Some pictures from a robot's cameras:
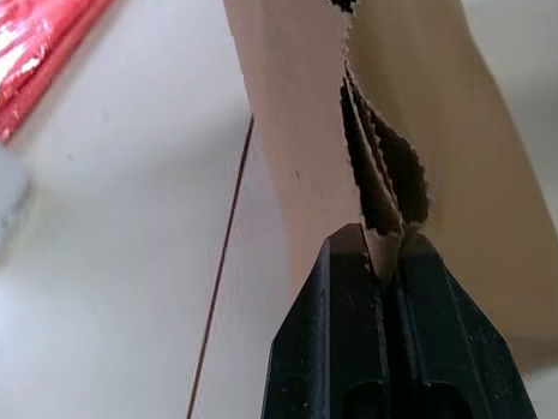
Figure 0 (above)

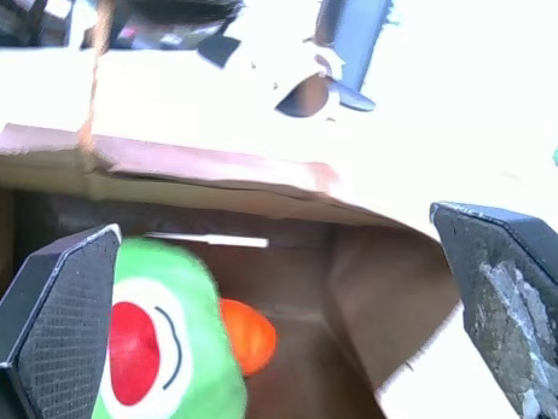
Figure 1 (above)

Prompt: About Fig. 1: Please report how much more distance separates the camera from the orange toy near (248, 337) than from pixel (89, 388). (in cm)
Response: 15.8

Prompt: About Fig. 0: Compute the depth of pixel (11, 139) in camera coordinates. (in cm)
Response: 36.9

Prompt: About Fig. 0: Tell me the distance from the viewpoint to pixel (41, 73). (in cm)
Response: 38.6

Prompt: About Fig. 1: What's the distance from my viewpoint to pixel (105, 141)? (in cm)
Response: 13.2

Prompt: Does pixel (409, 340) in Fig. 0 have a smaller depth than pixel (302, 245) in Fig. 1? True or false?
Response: true

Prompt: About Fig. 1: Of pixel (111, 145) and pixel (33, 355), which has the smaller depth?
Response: pixel (33, 355)

